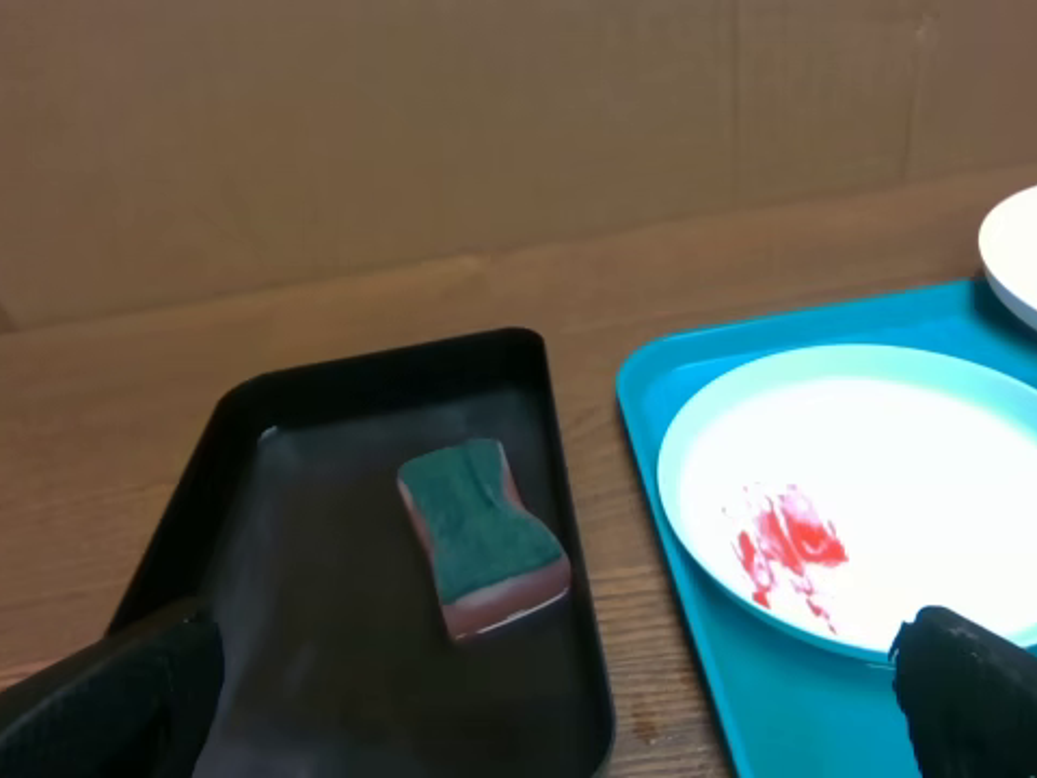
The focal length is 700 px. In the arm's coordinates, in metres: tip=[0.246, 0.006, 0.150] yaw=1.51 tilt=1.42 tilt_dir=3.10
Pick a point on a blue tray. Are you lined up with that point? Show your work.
Blue tray: at (811, 720)
Spot straight below the gripper: below the image
Offset right in the image ≈ 0.065 m
Offset up in the image ≈ 0.073 m
Image right, in the arm's axes = (cos(yaw), sin(yaw)) = (cos(1.51), sin(1.51)) = (0.061, 0.998)
Image up, in the arm's axes = (-sin(yaw), cos(yaw)) = (-0.998, 0.061)
Move = offset right × image right + offset up × image up = 0.065 × (0.061, 0.998) + 0.073 × (-0.998, 0.061) = (-0.069, 0.069) m
Goal = tip + move = (0.246, 0.006) + (-0.069, 0.069) = (0.177, 0.075) m
Distance to move = √((-0.069)² + 0.069²) = 0.098 m
Lined up (within 0.02 m)? 0.098 ≥ 0.02, so no
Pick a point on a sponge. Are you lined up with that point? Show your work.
Sponge: at (500, 562)
Spot straight below the gripper: below the image
Offset right in the image ≈ -0.044 m
Offset up in the image ≈ 0.134 m
Image right, in the arm's axes = (cos(yaw), sin(yaw)) = (cos(1.51), sin(1.51)) = (0.061, 0.998)
Image up, in the arm's axes = (-sin(yaw), cos(yaw)) = (-0.998, 0.061)
Move = offset right × image right + offset up × image up = -0.044 × (0.061, 0.998) + 0.134 × (-0.998, 0.061) = (-0.136, -0.036) m
Goal = tip + move = (0.246, 0.006) + (-0.136, -0.036) = (0.110, -0.030) m
Distance to move = √((-0.136)² + (-0.036)²) = 0.141 m
Lined up (within 0.02 m)? 0.141 ≥ 0.02, so no
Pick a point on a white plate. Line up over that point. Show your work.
White plate: at (960, 483)
Spot straight below the gripper: below the image
Offset right in the image ≈ 0.158 m
Offset up in the image ≈ 0.174 m
Image right, in the arm's axes = (cos(yaw), sin(yaw)) = (cos(1.51), sin(1.51)) = (0.061, 0.998)
Image up, in the arm's axes = (-sin(yaw), cos(yaw)) = (-0.998, 0.061)
Move = offset right × image right + offset up × image up = 0.158 × (0.061, 0.998) + 0.174 × (-0.998, 0.061) = (-0.164, 0.168) m
Goal = tip + move = (0.246, 0.006) + (-0.164, 0.168) = (0.082, 0.174) m
Distance to move = √((-0.164)² + 0.168²) = 0.235 m
Lined up already (within 0.02 m)? 0.235 ≥ 0.02, so no
